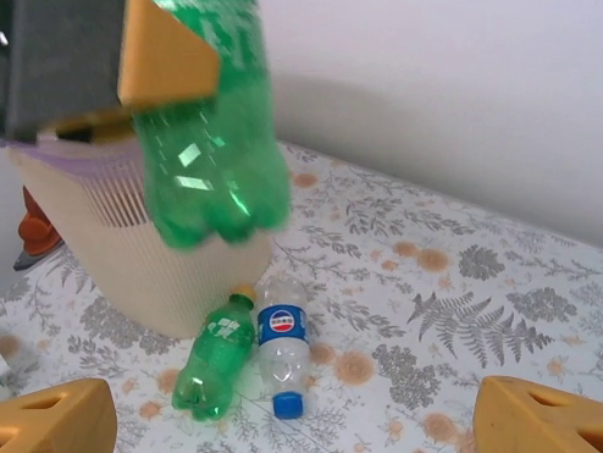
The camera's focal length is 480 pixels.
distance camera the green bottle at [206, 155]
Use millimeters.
about 188 mm
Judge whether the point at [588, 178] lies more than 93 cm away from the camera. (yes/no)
no
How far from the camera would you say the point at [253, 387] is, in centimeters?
about 53.0 cm
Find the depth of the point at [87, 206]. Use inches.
about 17.4 in
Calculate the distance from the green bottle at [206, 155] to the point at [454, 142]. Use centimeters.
about 61.3 cm
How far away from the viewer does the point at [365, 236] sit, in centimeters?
about 69.2 cm
